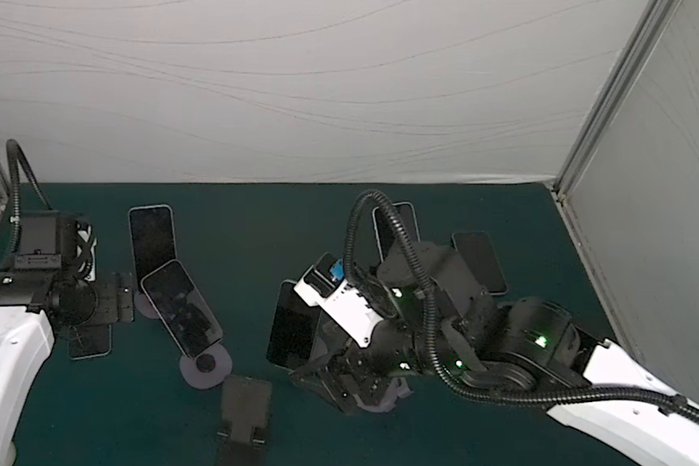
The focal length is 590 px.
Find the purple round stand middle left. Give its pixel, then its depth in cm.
(211, 368), 97.5 cm
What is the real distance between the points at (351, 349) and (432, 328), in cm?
10.5
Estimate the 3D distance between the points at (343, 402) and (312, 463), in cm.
33.4
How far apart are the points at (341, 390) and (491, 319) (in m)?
0.163
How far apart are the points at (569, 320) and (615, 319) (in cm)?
74.4
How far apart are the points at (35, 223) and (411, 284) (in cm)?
40.6
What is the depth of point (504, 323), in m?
0.499
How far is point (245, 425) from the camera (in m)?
0.831
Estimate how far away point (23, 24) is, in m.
0.986
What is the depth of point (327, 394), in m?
0.586
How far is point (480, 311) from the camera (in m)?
0.506
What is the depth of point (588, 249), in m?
1.206
